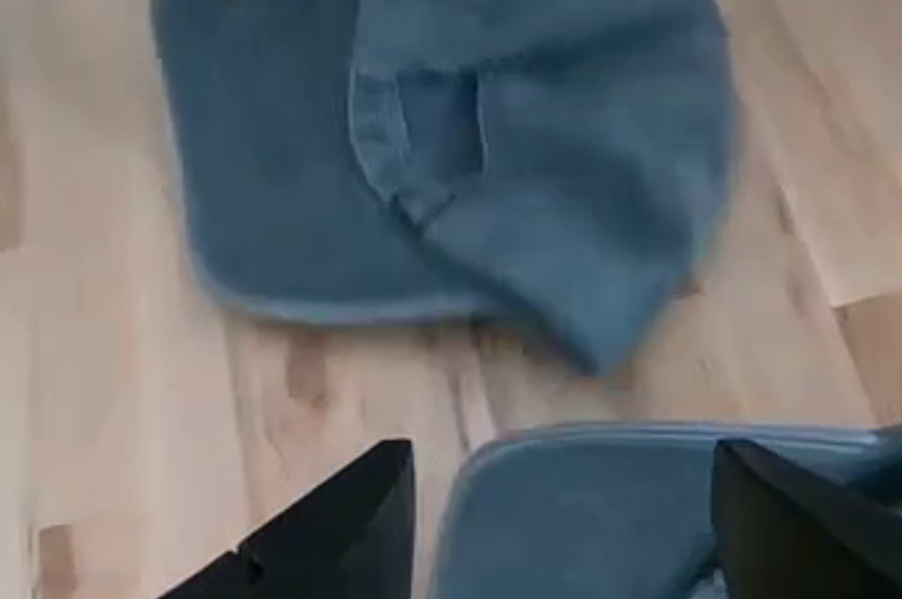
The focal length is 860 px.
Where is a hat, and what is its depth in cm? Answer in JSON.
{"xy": [454, 99], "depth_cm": 35.8}
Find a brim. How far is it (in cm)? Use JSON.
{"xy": [311, 258], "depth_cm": 34.6}
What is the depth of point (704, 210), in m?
0.325
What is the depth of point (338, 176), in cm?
35.5
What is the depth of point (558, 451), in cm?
26.7
